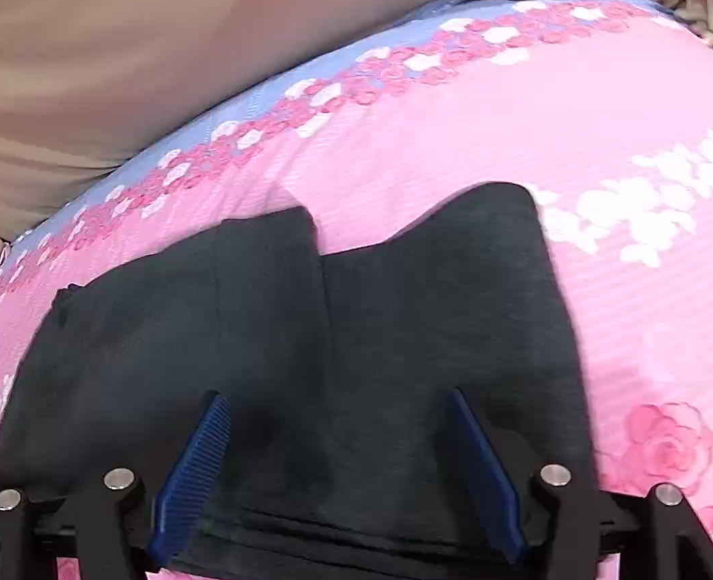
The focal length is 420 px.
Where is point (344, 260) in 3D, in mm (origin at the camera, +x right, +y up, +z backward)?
(-6, 15, -210)

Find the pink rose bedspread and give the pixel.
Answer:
(712, 265)

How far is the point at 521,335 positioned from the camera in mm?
146

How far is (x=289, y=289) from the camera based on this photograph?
0.205 meters

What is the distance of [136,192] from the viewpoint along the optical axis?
0.449m

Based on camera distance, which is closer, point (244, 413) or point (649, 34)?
point (244, 413)

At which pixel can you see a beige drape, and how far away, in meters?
[137,14], 0.347 meters

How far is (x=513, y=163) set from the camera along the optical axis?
9.01 inches

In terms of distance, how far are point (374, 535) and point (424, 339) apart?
7.7 centimetres

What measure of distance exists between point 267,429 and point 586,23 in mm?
443

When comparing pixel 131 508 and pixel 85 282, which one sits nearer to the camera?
pixel 131 508

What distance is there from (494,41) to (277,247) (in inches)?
11.93

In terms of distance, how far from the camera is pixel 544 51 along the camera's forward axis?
301mm

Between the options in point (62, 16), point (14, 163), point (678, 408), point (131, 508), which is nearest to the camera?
point (131, 508)

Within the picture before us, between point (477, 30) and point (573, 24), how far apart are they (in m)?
0.105

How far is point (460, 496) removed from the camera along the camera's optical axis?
0.393 ft

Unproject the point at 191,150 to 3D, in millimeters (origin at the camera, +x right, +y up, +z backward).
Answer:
(-195, 166, -450)

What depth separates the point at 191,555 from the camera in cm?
13.5

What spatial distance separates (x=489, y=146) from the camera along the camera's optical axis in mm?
247
